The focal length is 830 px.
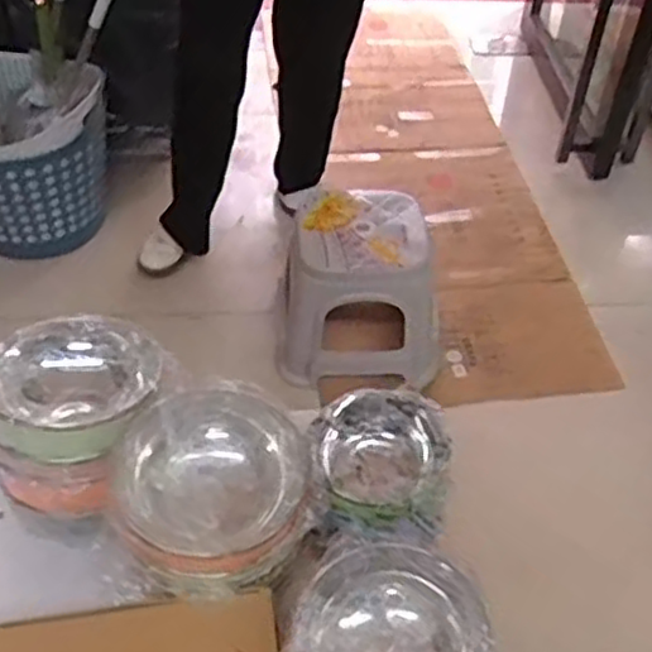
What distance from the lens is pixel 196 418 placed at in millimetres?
749

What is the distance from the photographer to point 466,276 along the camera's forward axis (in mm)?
1902

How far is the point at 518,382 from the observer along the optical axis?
1759 mm

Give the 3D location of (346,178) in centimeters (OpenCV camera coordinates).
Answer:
(5.5, -38.3, 215.1)

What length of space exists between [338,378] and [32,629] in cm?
103.1

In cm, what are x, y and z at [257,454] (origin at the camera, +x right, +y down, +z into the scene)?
(-6.2, 11.7, 76.9)

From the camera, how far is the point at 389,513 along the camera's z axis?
0.72 metres

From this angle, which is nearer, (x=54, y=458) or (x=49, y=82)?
(x=54, y=458)

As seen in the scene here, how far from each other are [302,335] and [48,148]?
66.7 centimetres

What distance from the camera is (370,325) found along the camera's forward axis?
65.30 inches

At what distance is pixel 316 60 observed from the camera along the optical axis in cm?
180.6

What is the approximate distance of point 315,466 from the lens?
2.404 feet

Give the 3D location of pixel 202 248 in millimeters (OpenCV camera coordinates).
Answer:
(-276, -176, 1880)

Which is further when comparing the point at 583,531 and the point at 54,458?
the point at 583,531

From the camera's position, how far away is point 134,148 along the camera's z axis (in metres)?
2.06

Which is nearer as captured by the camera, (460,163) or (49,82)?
(49,82)

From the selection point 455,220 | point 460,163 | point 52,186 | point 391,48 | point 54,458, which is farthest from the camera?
point 391,48

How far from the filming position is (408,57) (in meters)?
2.74

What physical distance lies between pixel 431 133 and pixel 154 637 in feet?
6.46

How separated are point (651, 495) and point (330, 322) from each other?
707 millimetres

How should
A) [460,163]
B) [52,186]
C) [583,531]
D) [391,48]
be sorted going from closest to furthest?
[583,531] < [52,186] < [460,163] < [391,48]

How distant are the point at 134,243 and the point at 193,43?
0.51 meters

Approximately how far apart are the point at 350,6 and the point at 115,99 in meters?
0.63
